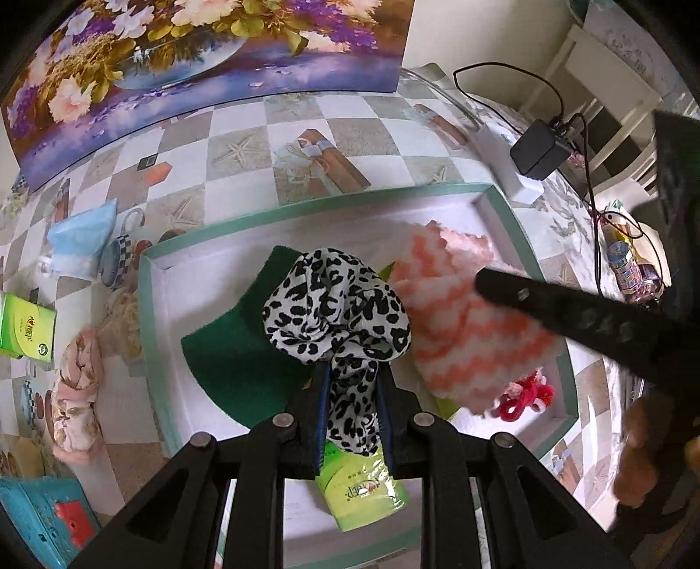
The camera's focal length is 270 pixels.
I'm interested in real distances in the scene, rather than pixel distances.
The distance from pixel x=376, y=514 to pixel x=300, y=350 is four inches.
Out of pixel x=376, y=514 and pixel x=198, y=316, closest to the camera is pixel x=376, y=514.
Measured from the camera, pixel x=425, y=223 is eight inches away.
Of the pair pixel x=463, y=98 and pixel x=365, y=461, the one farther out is pixel x=463, y=98.
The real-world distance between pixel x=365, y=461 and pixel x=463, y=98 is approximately nineteen inches.
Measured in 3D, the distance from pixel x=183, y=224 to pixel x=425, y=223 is eight inches.
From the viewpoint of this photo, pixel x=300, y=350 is five inches away.
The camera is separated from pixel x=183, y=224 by seven inches.
